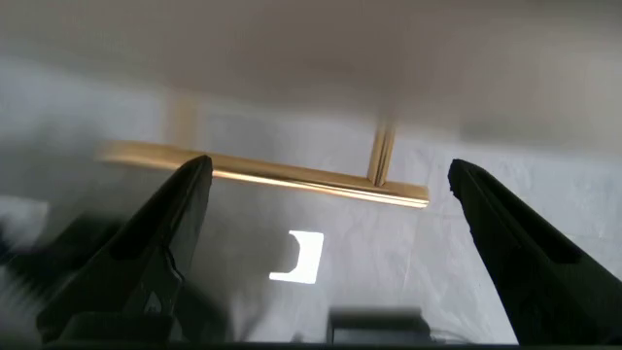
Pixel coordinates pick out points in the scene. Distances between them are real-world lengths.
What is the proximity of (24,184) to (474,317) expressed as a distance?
0.861 m

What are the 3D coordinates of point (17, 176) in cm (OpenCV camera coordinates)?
(-48.9, 0.4, 53.5)

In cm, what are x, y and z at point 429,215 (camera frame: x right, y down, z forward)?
(23.8, 8.3, 63.8)

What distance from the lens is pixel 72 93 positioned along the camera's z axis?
52.6 centimetres

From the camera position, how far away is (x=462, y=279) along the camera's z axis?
0.645 meters

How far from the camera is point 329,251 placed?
610 mm

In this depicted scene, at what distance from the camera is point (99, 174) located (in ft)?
1.789

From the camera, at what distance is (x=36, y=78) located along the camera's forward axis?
519 millimetres

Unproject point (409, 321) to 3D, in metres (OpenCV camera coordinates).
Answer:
(0.198, 0.292, 0.632)

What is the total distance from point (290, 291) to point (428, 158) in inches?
14.37

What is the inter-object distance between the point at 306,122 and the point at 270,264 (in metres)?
0.273

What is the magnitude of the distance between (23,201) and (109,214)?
0.449ft

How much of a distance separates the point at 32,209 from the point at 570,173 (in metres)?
1.026

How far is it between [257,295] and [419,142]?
423mm

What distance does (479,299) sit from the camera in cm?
64.8

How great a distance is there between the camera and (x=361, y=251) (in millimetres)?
618

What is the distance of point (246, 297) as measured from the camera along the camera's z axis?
59.9cm

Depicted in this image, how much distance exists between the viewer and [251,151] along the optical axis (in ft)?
1.890
